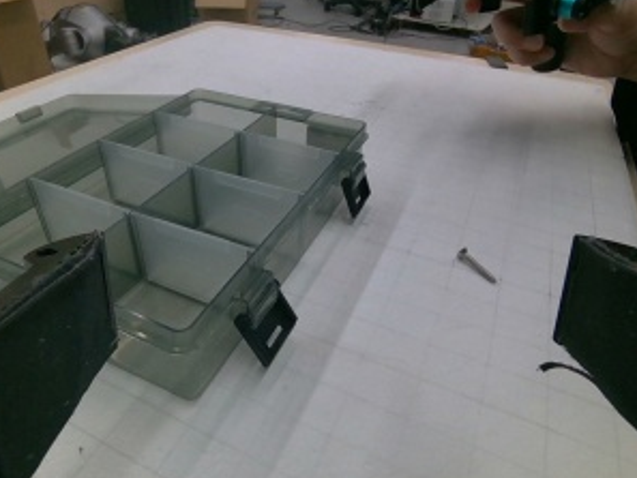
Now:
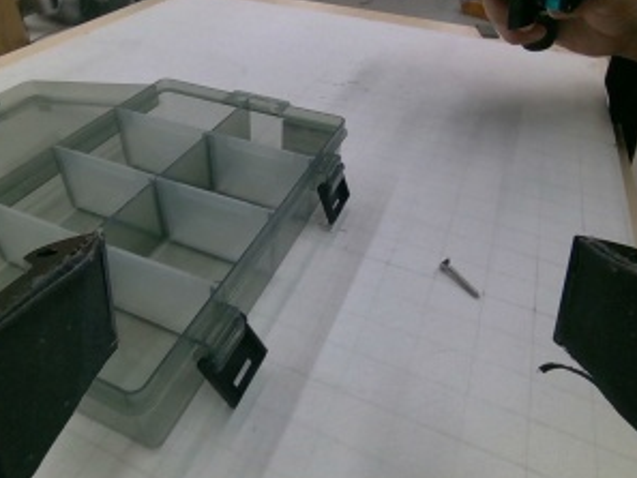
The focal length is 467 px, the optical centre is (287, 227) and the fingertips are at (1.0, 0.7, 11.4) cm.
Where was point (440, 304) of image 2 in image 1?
[459, 287]
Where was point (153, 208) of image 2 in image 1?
[189, 194]
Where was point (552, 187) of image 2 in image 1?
[563, 193]
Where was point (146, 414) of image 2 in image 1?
[192, 356]
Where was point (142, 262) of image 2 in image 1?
[184, 231]
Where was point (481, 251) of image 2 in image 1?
[497, 245]
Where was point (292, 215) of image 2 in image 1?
[317, 209]
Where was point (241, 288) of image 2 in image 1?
[272, 260]
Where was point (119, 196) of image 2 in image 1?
[157, 183]
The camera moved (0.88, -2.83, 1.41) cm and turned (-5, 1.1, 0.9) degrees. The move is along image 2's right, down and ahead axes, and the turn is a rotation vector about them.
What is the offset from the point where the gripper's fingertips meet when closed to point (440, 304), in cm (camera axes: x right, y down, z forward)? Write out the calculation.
In image 1: (459, 287)
Lens distortion: small
With the camera's turn undone = (459, 287) rotated by (5, -1.1, -0.9) degrees = (448, 243)
Parallax in y = 243 − 304 = -61 px
Pixels from centre = 243 − 227 = 16 px
Depth = (focal length × move down − pixels from centre × move ahead) ÷ parallax = (467 × (-2.83) − 16 × 1.41) ÷ (-61) = (-1321.61 − 22.56) ÷ (-61) = -1344.17 ÷ (-61) = 22.0 cm
Right of the camera = (x − centre x) × depth ÷ focal length = (440 − 287) × 22.0 ÷ 467 = 7.2 cm
Down from the camera = (y − centre y) × depth ÷ focal length = (304 − 227) × 22.0 ÷ 467 = 3.6 cm
From the fingertips = (right, down, depth) − fingertips = (7.2, 3.6, 22.0) − (1.0, 0.7, 11.4) = (6.2, 2.9, 10.6) cm
Is that point where the fingertips would close? no
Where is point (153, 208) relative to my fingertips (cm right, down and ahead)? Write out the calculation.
In image 1: (189, 194)
Lens distortion: small
With the camera's turn undone = (189, 194) rotated by (5, -1.1, -0.9) degrees = (178, 154)
Parallax in y = 154 − 208 = -54 px
Pixels from centre = 154 − 227 = -73 px
Depth = (focal length × move down − pixels from centre × move ahead) ÷ parallax = (467 × (-2.83) − (-73) × 1.41) ÷ (-54) = (-1321.61 − (-102.93)) ÷ (-54) = -1218.68 ÷ (-54) = 22.6 cm
Right of the camera = (x − centre x) × depth ÷ focal length = (153 − 287) × 22.6 ÷ 467 = -6.5 cm
Down from the camera = (y − centre y) × depth ÷ focal length = (208 − 227) × 22.6 ÷ 467 = -0.9 cm
From the fingertips = (right, down, depth) − fingertips = (-6.5, -0.9, 22.6) − (1.0, 0.7, 11.4) = (-7.5, -1.6, 11.2) cm
Is that point where the fingertips would close? no
